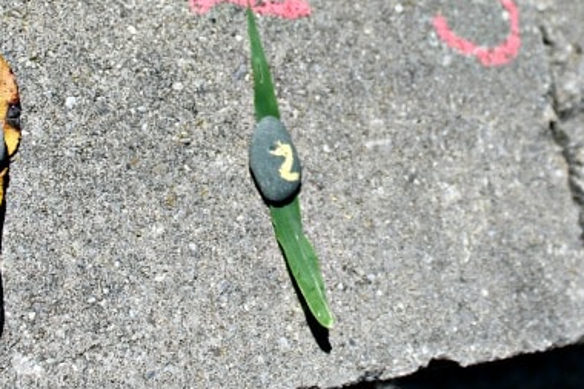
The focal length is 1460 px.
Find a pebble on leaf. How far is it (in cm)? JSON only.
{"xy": [274, 160], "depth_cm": 47.0}
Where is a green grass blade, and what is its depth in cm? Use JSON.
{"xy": [291, 209], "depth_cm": 47.3}
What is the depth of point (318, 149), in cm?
48.5
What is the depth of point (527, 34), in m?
0.541
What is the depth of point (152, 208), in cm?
45.7
